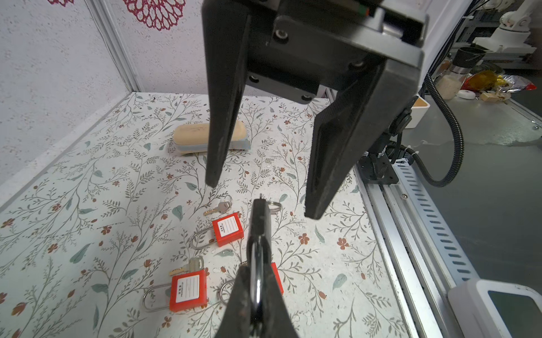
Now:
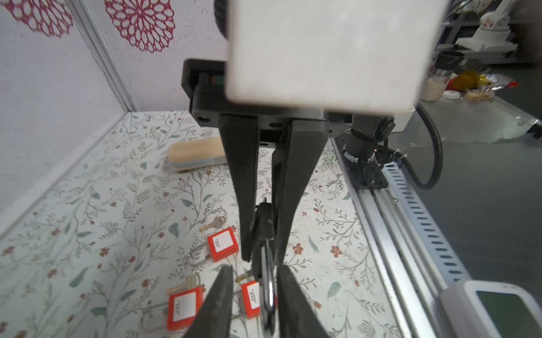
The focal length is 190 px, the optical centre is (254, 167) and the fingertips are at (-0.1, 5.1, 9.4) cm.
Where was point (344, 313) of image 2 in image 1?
[349, 304]
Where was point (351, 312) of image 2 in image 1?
[357, 304]
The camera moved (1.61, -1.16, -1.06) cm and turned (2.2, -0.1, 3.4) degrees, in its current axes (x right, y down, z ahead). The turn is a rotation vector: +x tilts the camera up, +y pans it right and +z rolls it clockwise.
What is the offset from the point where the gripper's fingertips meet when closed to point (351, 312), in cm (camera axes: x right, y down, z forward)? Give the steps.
In image 1: (357, 304)
Lens distortion: small, but non-square pixels can throw off triangulation
Depth by eye ≈ 26.3 cm
Right of the camera ≈ 13.6 cm
Down from the camera ≈ 18.9 cm
From the fingertips = (right, down, depth) - fingertips = (13.6, 18.9, 26.3) - (-0.1, 5.1, 9.4) = (13.7, 13.8, 16.9) cm
Between the fingers? no
